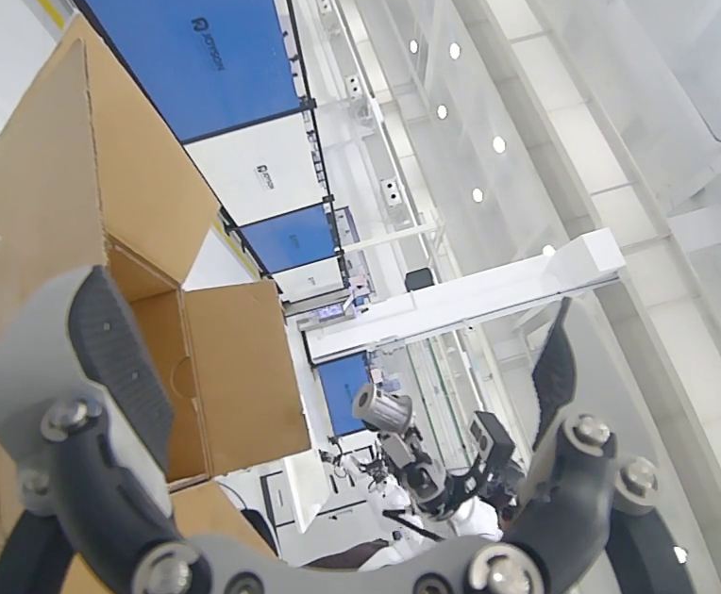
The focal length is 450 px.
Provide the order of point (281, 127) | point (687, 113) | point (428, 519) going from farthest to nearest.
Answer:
point (687, 113)
point (281, 127)
point (428, 519)

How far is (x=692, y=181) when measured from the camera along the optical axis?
4.406 metres

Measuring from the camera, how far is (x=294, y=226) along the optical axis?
178.51 inches

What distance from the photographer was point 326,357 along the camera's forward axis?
20.862 ft

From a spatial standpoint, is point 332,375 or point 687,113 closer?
point 687,113

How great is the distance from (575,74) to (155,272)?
20.011ft

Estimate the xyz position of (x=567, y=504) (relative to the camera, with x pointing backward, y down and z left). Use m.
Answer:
(-0.073, 0.033, -0.033)

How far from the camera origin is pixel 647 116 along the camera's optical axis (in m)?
4.630

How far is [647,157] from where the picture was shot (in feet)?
15.739

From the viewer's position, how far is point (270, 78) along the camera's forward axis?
2.802 meters

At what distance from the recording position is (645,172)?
485.4 centimetres

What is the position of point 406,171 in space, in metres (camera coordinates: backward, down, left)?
(-7.550, -2.125, -0.776)

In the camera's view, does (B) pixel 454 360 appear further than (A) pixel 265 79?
Yes

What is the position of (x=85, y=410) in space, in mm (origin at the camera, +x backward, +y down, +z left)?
(-75, 20, 48)

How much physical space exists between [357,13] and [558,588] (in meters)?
8.969

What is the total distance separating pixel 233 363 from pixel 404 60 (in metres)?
8.289

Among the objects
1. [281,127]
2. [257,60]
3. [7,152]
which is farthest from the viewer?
[281,127]

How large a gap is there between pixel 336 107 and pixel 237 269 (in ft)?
13.300

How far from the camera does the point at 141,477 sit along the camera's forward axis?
0.079 meters

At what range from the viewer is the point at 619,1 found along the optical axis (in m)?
4.475

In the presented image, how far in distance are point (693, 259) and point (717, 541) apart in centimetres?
295.2

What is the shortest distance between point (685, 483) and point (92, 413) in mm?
6315

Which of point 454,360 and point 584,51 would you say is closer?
point 584,51
